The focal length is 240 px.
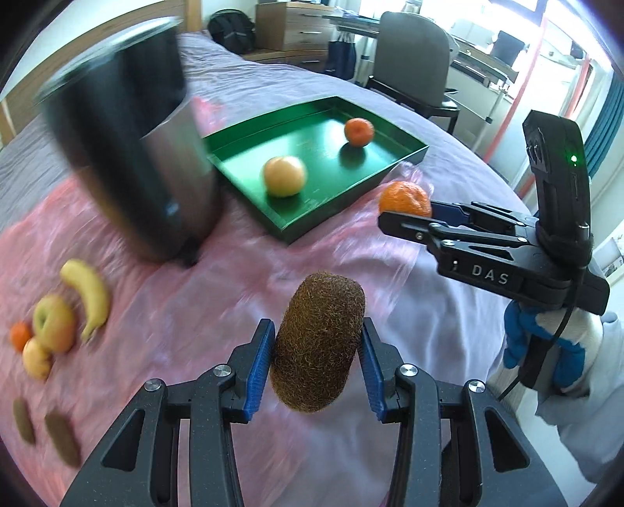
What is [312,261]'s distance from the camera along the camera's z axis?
8.86 inches

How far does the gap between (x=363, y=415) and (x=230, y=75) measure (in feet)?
2.758

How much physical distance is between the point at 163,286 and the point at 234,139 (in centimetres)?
25.2

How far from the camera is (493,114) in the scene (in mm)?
934

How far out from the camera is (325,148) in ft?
1.116

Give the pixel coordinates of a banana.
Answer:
[87,298]

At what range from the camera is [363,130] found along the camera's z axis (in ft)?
1.040

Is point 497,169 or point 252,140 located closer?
point 252,140

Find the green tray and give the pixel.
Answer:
(405, 156)

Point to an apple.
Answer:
(55, 324)

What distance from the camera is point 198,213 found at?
0.741 feet

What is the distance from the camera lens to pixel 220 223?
0.862ft

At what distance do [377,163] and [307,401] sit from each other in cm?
33.6

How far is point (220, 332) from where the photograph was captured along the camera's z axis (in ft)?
0.623

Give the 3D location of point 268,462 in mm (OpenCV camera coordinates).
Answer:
(-36, 157, 139)

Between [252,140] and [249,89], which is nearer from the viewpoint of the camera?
[252,140]

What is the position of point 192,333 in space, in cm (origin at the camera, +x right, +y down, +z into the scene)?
(-10.7, 6.2, 18.7)

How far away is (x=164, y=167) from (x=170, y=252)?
0.338 feet

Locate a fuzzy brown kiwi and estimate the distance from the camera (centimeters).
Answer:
(318, 343), 9.2 centimeters

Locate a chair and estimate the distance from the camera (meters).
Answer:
[413, 70], 0.755 meters

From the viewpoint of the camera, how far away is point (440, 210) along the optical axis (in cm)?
18.1

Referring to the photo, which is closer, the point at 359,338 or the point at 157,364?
the point at 359,338
